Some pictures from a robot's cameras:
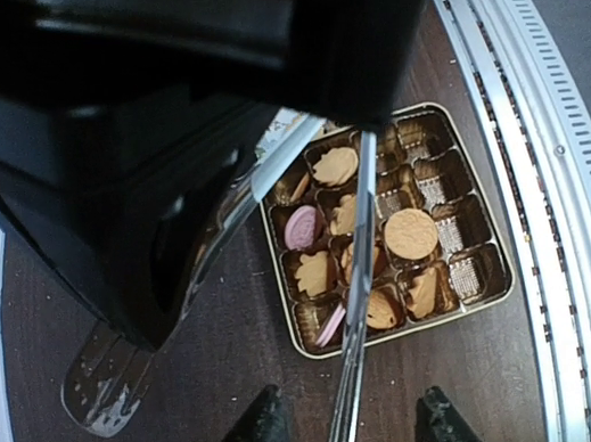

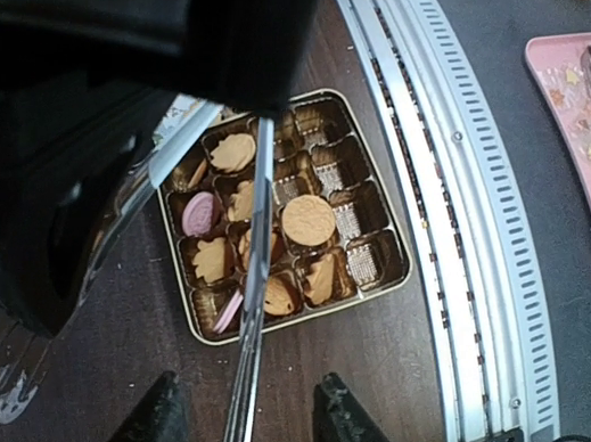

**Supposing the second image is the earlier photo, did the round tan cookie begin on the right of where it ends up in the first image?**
no

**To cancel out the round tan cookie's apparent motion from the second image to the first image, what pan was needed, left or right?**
right

